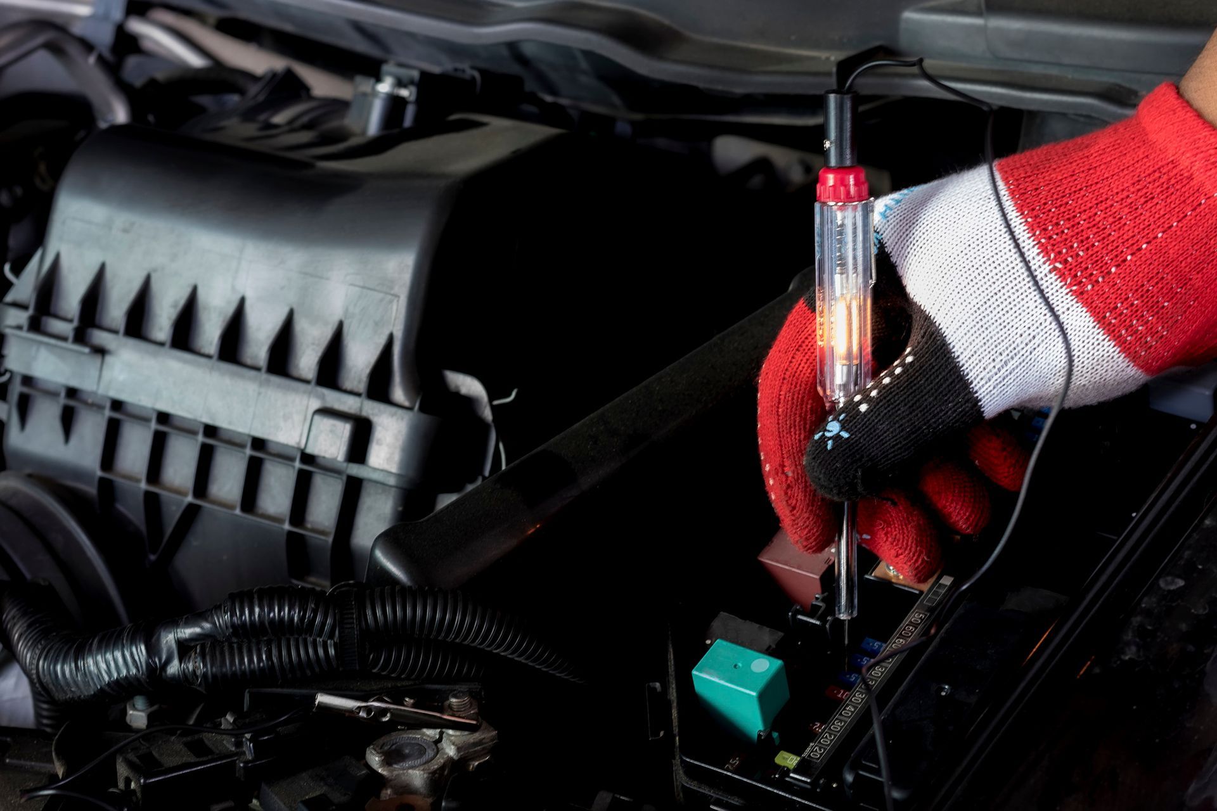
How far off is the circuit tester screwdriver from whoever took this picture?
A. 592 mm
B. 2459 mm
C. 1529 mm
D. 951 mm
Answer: A
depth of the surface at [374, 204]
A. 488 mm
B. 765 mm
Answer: B
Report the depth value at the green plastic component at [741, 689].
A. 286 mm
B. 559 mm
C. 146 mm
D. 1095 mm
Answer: B
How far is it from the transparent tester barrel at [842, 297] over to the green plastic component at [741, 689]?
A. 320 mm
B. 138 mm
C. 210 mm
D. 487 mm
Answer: B
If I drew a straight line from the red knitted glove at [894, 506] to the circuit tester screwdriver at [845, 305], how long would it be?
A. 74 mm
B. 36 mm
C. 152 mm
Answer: A
